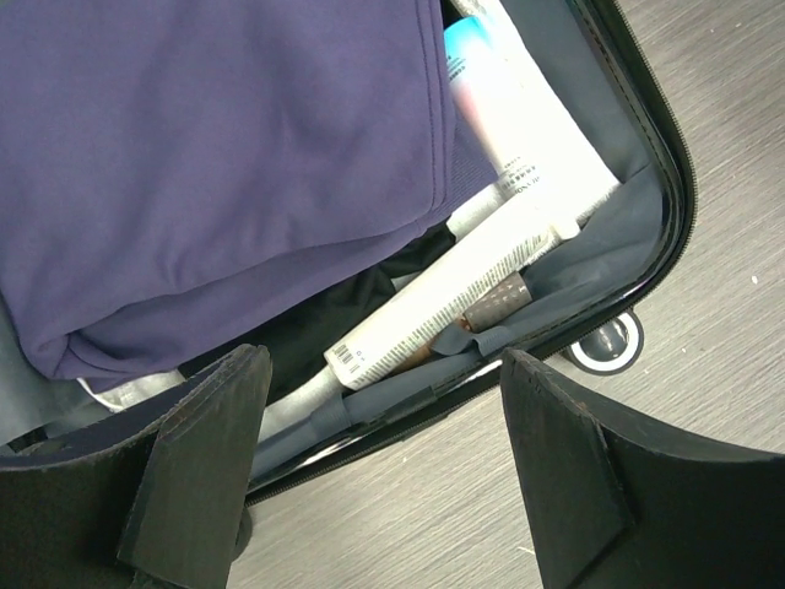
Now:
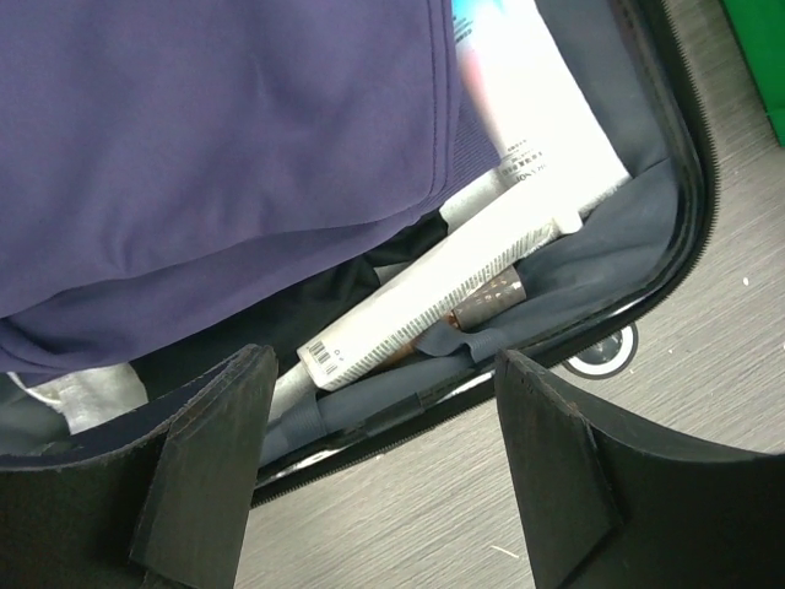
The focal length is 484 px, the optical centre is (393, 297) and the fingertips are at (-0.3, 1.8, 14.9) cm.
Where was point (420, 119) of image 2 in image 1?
[420, 143]
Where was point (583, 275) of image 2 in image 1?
[583, 275]
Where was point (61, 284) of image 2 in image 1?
[123, 300]
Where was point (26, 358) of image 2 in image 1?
[95, 364]
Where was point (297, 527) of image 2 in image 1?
[331, 528]
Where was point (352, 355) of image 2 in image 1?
[372, 355]
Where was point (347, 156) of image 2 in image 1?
[359, 178]
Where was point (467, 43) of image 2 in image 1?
[461, 79]
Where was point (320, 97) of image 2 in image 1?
[335, 131]
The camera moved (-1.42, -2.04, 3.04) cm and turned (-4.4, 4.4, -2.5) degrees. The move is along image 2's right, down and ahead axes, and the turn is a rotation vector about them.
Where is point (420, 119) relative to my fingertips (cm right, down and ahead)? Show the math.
Match in image 1: (420, 143)
Lens distortion: small
Without the rotation = (420, 143) rotated by (4.4, -4.4, 2.5) degrees = (391, 102)
Shift in x = 391 − 420 = -29 px
Pixels from centre = 391 − 393 = -2 px
Depth = (focal length × move right − pixels from centre × move ahead) ÷ shift = (484 × (-1.42) − (-2) × 3.04) ÷ (-29) = (-687.28 − (-6.08)) ÷ (-29) = -681.2 ÷ (-29) = 23.5 cm
Right of the camera = (x − centre x) × depth ÷ focal length = (420 − 393) × 23.5 ÷ 484 = 1.3 cm
Down from the camera = (y − centre y) × depth ÷ focal length = (119 − 297) × 23.5 ÷ 484 = -8.6 cm
Offset = (right, down, depth) − fingertips = (1.3, -8.6, 23.5) − (-0.3, 1.8, 14.9) = (1.6, -10.4, 8.6) cm
Between the fingers? no
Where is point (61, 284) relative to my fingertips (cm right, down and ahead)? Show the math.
Match in image 1: (123, 300)
Lens distortion: small
Without the rotation = (123, 300) rotated by (4.4, -4.4, 2.5) degrees = (72, 249)
Shift in y = 249 − 284 = -35 px
Pixels from centre = 249 − 297 = -48 px
Depth = (focal length × move down − pixels from centre × move ahead) ÷ shift = (484 × (-2.04) − (-48) × 3.04) ÷ (-35) = (-987.36 − (-145.92)) ÷ (-35) = -841.44 ÷ (-35) = 24.0 cm
Right of the camera ≈ -16.7 cm
Down from the camera ≈ -0.7 cm
Offset = (right, down, depth) − fingertips = (-16.7, -0.7, 24.0) − (-0.3, 1.8, 14.9) = (-16.4, -2.5, 9.1) cm
Between the fingers? no
